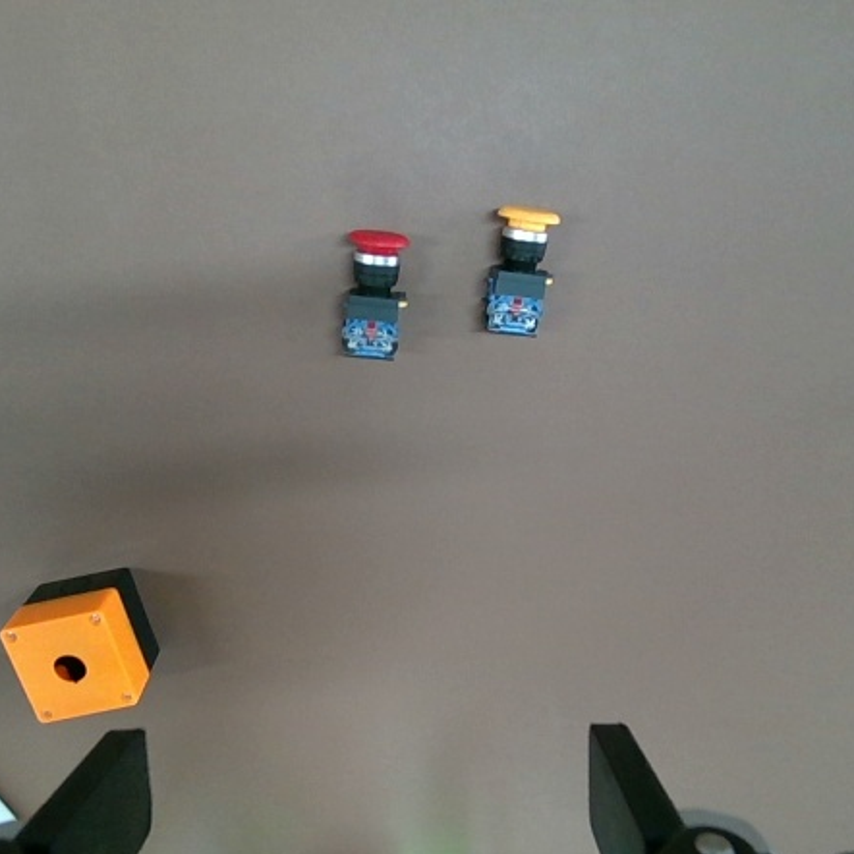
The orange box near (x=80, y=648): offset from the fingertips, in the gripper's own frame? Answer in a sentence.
Move 21.3 cm to the left, 10.1 cm down and 32.9 cm forward.

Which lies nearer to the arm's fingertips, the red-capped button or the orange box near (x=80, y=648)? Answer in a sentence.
Closer one's the red-capped button.

